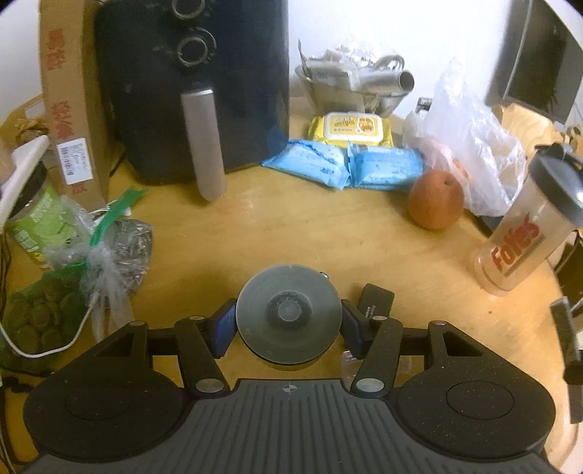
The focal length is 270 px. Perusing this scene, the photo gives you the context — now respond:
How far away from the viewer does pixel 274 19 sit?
235 mm

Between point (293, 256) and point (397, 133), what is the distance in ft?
1.038

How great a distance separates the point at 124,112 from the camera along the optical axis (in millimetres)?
261

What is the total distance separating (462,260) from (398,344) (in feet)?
0.945

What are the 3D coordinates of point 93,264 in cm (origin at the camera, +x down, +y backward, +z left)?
(2.3, -23.7, 21.3)

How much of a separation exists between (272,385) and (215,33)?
0.305 meters

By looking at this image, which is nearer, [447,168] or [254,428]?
[254,428]

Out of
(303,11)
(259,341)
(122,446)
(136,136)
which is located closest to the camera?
(122,446)

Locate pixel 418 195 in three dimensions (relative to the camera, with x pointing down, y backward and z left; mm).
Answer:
(-60, -306, -160)

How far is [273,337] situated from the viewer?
0.417ft

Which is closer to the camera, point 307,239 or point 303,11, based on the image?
point 307,239

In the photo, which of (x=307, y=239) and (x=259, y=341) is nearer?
(x=259, y=341)

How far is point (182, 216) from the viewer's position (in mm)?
326

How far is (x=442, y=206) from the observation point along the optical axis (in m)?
0.289

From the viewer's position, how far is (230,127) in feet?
1.035

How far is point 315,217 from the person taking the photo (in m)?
0.334

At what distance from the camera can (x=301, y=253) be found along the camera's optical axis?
0.299 metres

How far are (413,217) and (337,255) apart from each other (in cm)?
12.0

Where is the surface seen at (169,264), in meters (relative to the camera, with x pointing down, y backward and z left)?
(0.023, -0.281, 0.133)

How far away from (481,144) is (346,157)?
197 millimetres

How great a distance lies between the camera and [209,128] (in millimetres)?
248

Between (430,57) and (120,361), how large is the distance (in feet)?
3.137

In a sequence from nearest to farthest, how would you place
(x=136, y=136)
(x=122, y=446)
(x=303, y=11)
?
(x=122, y=446), (x=136, y=136), (x=303, y=11)
